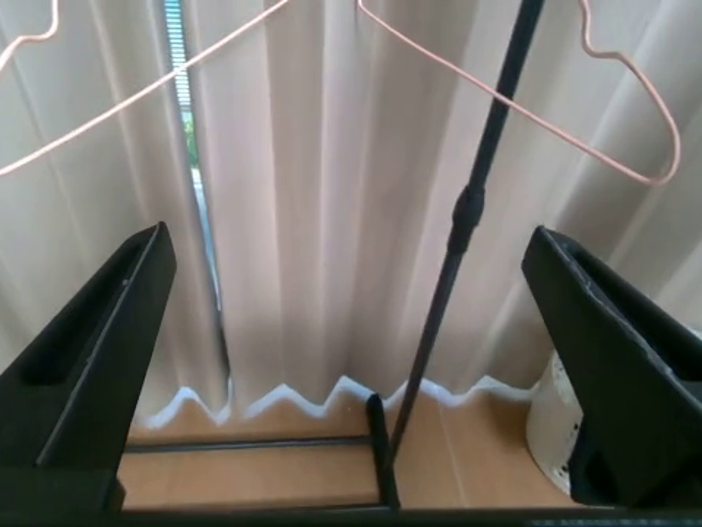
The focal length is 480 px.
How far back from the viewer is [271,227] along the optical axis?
886 millimetres

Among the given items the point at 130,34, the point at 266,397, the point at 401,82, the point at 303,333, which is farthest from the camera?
the point at 266,397

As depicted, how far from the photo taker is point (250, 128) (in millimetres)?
717

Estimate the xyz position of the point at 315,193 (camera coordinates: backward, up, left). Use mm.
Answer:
(-774, 113, 60)

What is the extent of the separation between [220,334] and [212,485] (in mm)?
392

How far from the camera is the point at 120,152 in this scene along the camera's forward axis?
0.75 metres

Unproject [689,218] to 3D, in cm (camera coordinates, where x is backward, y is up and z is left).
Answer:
(-95.8, 8.6, -64.7)

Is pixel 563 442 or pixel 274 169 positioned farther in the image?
pixel 563 442

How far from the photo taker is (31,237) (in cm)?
82.0

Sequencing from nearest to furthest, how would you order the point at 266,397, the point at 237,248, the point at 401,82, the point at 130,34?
the point at 130,34
the point at 401,82
the point at 237,248
the point at 266,397

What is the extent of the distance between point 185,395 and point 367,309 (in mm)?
564

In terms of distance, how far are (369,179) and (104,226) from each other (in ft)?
1.55

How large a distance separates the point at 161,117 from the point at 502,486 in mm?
1108

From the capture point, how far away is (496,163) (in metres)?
0.86

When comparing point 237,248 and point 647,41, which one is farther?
point 237,248

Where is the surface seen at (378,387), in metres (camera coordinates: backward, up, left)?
(-1.266, -0.325, -0.068)

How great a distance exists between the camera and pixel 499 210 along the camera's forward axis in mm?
915

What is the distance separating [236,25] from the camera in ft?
1.97

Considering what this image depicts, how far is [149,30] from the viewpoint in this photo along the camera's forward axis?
577 millimetres

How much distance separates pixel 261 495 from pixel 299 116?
87.2 cm

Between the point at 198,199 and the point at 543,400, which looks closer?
the point at 198,199

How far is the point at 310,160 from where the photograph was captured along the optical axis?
734mm

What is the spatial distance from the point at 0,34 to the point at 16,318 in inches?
24.36
